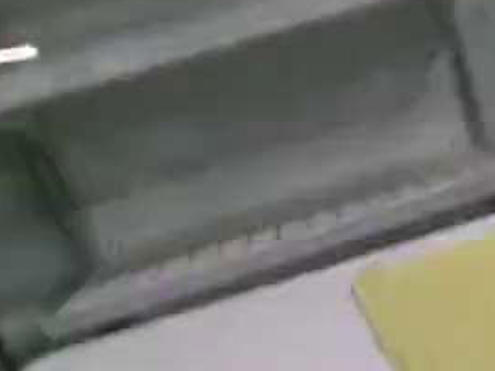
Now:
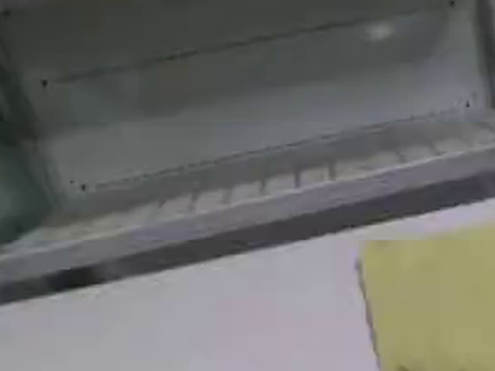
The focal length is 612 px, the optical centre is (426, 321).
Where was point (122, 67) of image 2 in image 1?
[148, 140]
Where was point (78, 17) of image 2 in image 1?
[109, 102]
